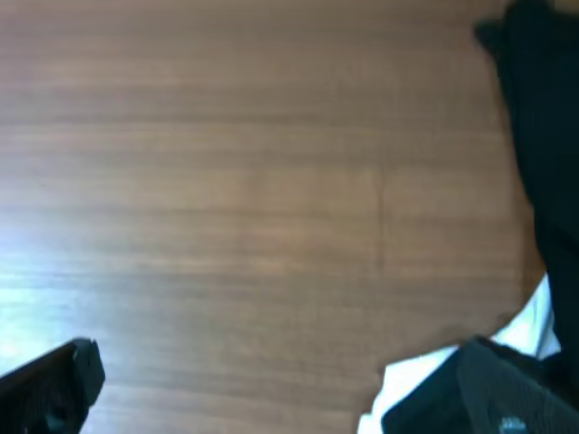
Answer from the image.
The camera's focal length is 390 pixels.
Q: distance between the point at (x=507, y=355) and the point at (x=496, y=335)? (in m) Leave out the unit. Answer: 0.217
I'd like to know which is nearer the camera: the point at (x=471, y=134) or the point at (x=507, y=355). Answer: point at (x=507, y=355)
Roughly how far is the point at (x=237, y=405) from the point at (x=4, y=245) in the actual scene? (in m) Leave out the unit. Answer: 0.232
